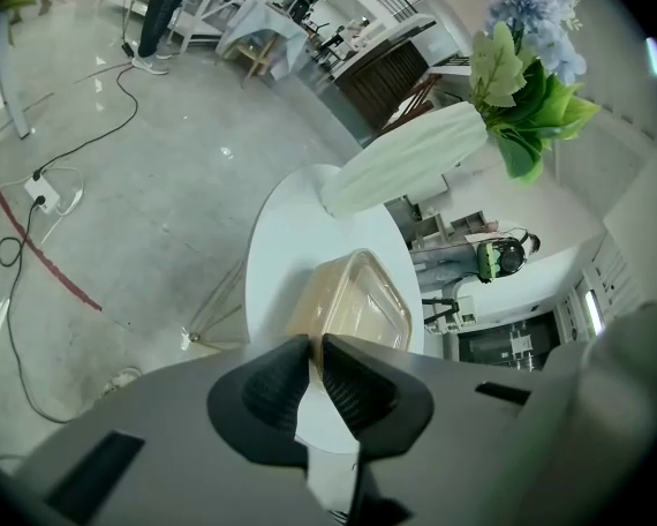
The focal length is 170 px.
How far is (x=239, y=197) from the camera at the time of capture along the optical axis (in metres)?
0.937

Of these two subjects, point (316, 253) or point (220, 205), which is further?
point (220, 205)

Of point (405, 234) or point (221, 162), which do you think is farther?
point (405, 234)

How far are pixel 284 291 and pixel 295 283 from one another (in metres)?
0.017

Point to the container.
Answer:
(356, 299)

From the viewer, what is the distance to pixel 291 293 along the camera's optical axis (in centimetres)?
17.2

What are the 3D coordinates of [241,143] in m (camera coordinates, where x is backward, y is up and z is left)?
(-1.014, 0.866, 0.622)

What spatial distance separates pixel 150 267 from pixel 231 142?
971mm

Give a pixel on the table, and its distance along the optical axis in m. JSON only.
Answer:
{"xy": [281, 245], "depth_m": 0.173}

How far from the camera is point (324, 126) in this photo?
68.78 inches

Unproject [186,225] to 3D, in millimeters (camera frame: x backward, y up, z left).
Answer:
(-681, 174, 687)

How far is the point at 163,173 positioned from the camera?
0.606 meters

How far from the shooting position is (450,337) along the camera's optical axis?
3.777 metres

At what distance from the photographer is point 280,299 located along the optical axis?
0.161 metres

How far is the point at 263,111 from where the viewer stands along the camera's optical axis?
1248 millimetres

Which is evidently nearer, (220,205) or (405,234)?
(220,205)

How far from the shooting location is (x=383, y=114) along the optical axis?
3330 millimetres

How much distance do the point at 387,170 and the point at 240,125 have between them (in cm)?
149.3

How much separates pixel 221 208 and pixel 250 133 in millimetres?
765
